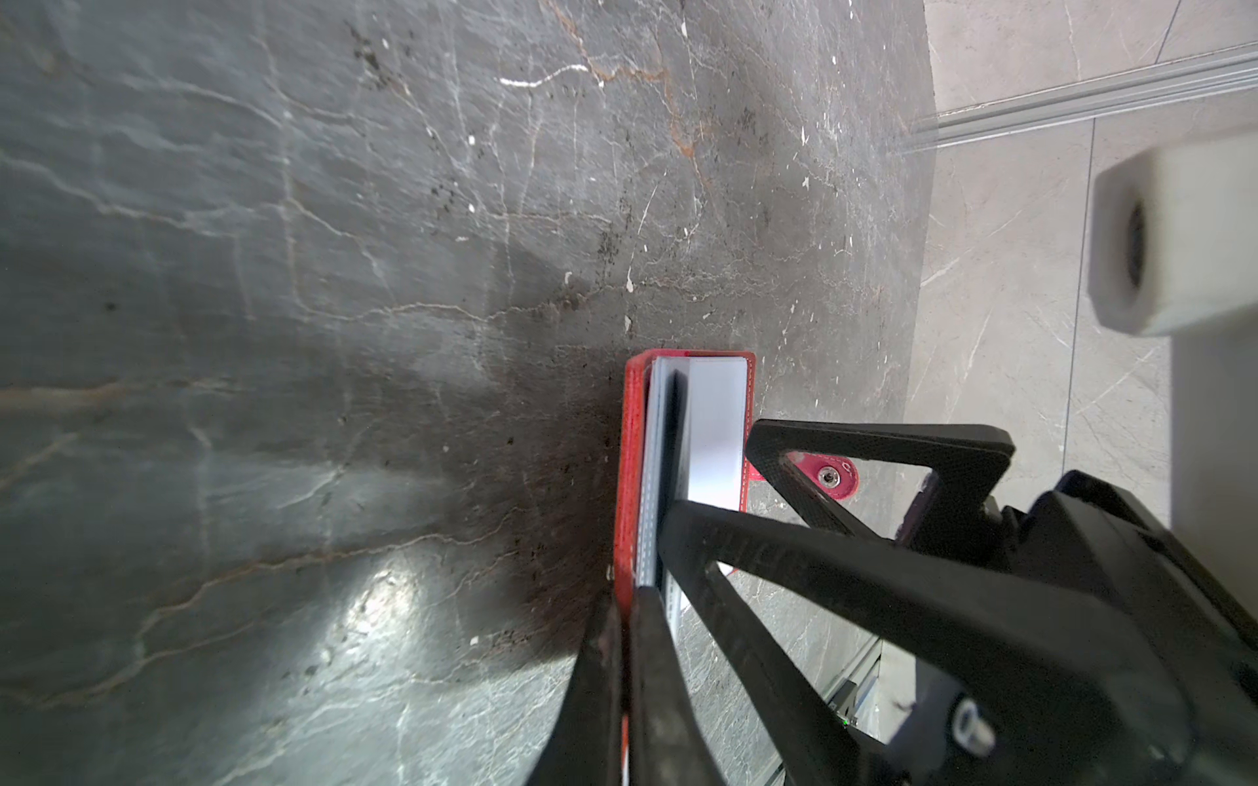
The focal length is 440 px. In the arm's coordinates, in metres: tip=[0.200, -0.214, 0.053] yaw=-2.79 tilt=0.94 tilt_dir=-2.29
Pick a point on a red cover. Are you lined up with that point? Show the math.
Red cover: at (631, 462)
Where the gripper would land if lowered straight down: (505, 564)
Error right in the picture ~ 0.007 m
Error up in the picture ~ 0.031 m
Picture right, in the arm's axes = (cos(yaw), sin(yaw)) = (cos(-2.79), sin(-2.79)) = (-0.939, -0.344)
Picture up, in the arm's axes = (-sin(yaw), cos(yaw)) = (0.344, -0.939)
Move = error right * picture right + error up * picture up = 0.007 * (-0.939, -0.344) + 0.031 * (0.344, -0.939) = (0.004, -0.032) m
New position = tip + move = (0.200, -0.214) + (0.004, -0.032) = (0.204, -0.246) m
Length of the move = sqrt(0.004**2 + (-0.032)**2) = 0.032 m
Lined up (within 0.02 m)? 0.032 >= 0.02, so no
